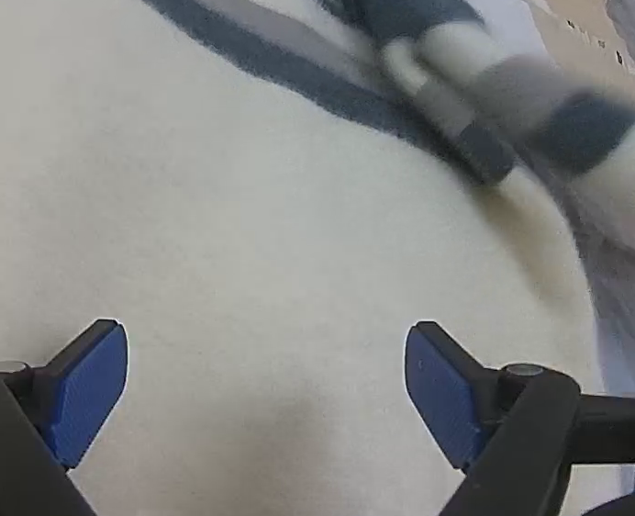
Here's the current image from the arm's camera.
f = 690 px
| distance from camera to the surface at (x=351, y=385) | 25 cm |
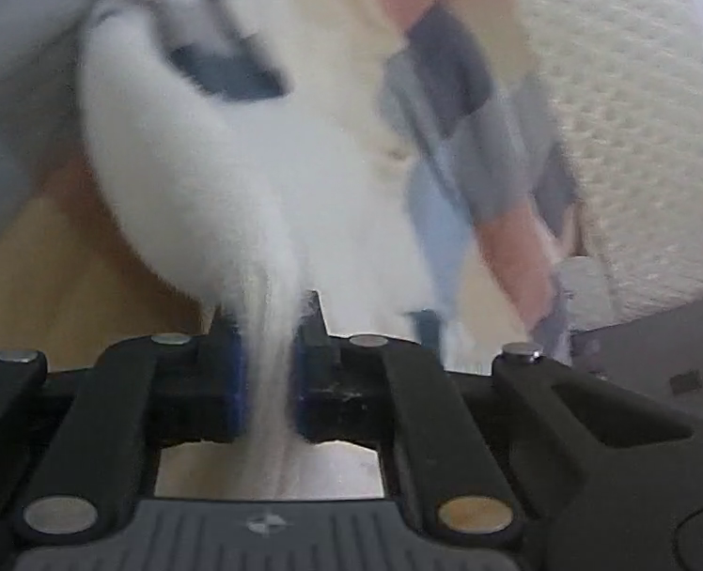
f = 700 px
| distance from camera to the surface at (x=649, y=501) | 7 cm |
